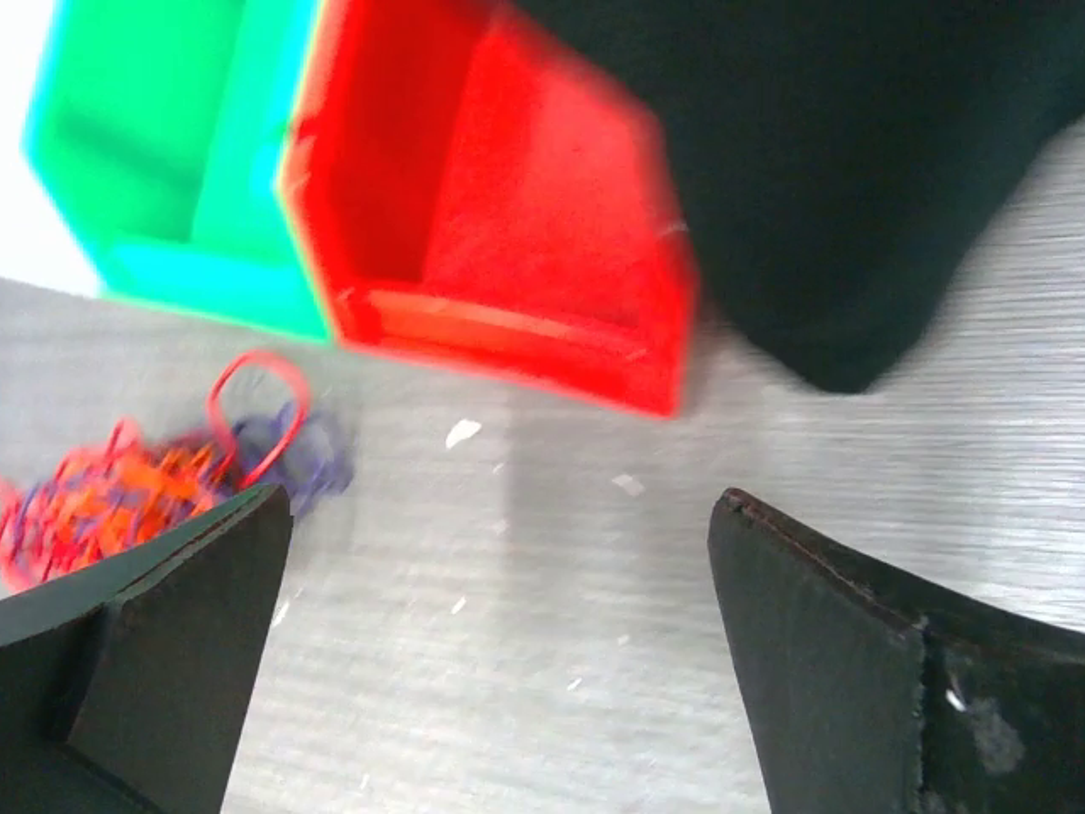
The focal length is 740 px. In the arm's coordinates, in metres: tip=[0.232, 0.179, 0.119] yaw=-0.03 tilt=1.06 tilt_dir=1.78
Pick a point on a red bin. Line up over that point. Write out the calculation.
Red bin: at (473, 187)
Going straight down, the gripper lands at: (623, 509)
Error right in the picture ≈ -0.053 m
Error up in the picture ≈ 0.120 m
Picture right, in the arm's axes = (cos(yaw), sin(yaw)) = (cos(-0.03), sin(-0.03)) = (1.000, -0.030)
Picture up, in the arm's axes = (-sin(yaw), cos(yaw)) = (0.030, 1.000)
Move = error right · picture right + error up · picture up = -0.053 · (1.000, -0.030) + 0.120 · (0.030, 1.000) = (-0.049, 0.122) m
New position = tip + move = (0.232, 0.179) + (-0.049, 0.122) = (0.183, 0.301) m
Length of the move = √((-0.049)² + 0.122²) = 0.131 m
Lined up already (within 0.02 m)? 0.131 ≥ 0.02, so no
